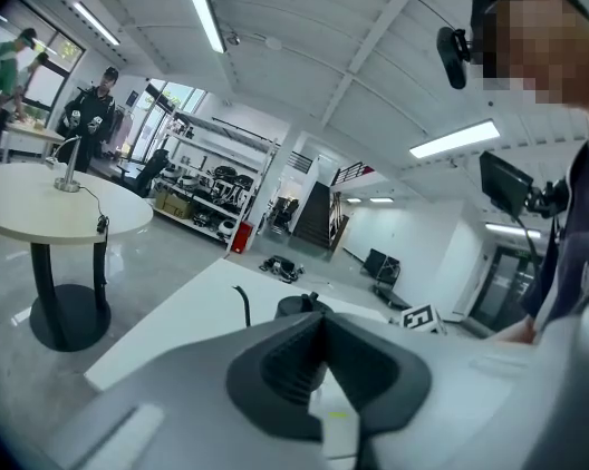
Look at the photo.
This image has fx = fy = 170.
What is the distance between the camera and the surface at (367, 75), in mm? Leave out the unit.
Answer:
1360
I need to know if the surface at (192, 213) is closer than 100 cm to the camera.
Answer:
No.
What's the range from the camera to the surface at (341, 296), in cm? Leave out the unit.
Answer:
275.5
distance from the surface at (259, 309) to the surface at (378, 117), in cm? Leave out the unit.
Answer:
283.0
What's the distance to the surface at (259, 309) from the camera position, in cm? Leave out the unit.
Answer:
49.2
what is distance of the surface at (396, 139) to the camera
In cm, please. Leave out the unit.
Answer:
226.3
